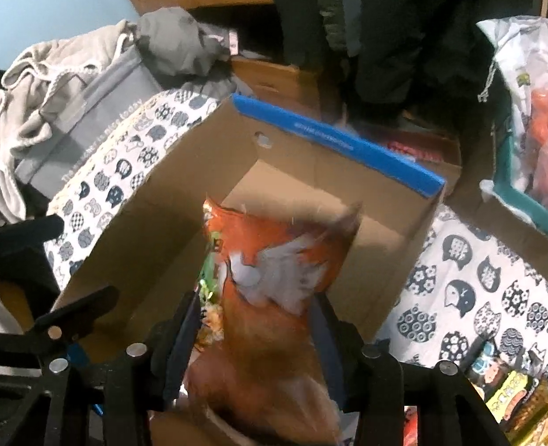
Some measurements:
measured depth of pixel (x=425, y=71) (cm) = 40.6
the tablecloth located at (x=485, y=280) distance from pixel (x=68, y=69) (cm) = 68.2
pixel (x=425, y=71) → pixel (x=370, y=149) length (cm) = 37.6
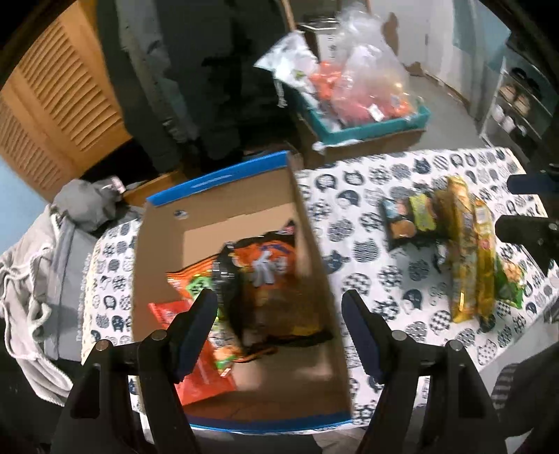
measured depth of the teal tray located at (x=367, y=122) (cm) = 42.7
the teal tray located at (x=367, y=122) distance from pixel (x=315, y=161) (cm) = 20.1
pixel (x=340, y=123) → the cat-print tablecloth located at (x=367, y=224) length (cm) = 32.4
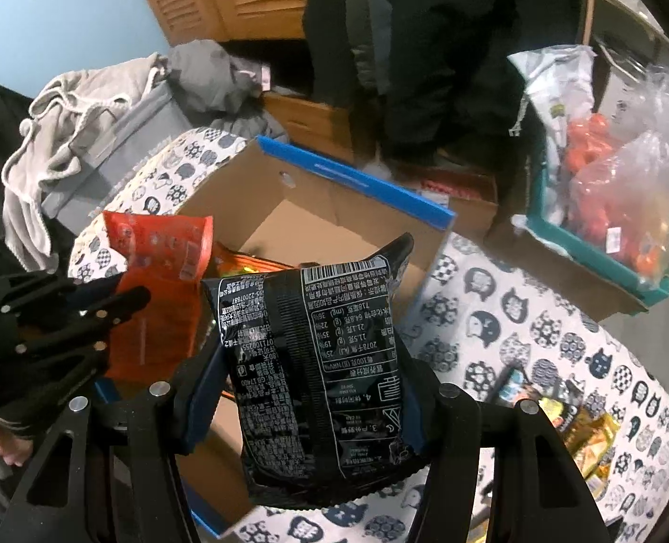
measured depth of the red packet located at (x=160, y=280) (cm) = 20.4
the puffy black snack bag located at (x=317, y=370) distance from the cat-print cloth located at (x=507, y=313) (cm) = 26.1
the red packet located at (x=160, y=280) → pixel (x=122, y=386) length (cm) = 11.7
